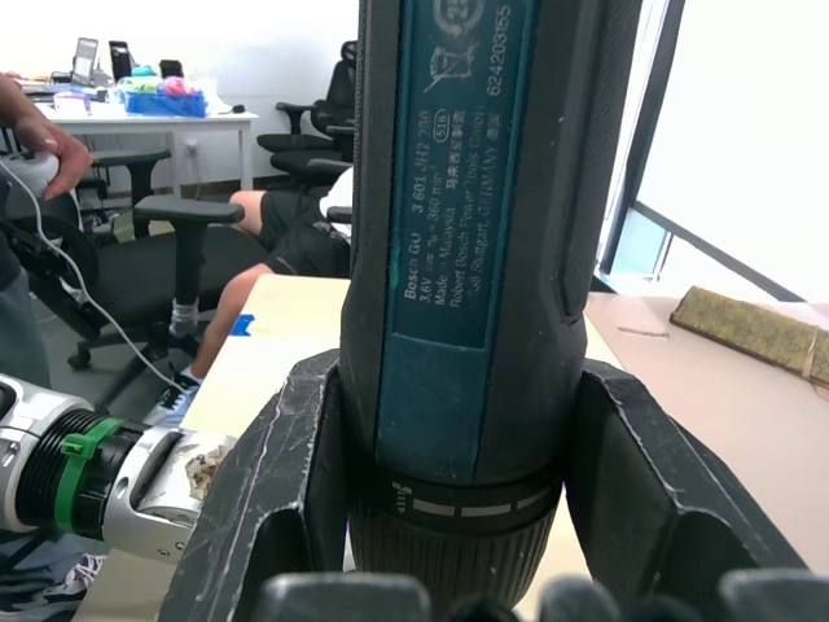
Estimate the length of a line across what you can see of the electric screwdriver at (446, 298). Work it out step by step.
Physical span ≈ 3.1 cm
Opposite edges: (348, 292), (584, 307)
Span in pixels = sqrt((584 - 348)^2 + (307 - 292)^2) = 236 px
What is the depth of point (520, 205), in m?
0.060
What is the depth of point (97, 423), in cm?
24.5
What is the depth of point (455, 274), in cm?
6.2
